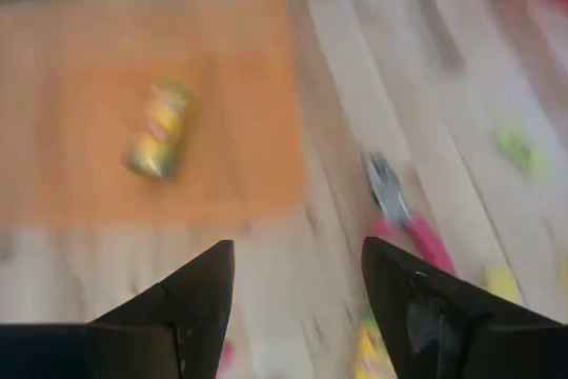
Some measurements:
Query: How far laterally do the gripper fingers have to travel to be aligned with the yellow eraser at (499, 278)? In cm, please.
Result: Right 17.4 centimetres
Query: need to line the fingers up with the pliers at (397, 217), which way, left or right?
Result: Right
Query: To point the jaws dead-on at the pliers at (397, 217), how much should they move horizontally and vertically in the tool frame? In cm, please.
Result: Right 9.6 centimetres, down 6.3 centimetres
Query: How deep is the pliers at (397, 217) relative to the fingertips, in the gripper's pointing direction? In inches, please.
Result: 6.7 inches
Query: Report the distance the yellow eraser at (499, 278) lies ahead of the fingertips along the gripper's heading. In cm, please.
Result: 13.8 centimetres
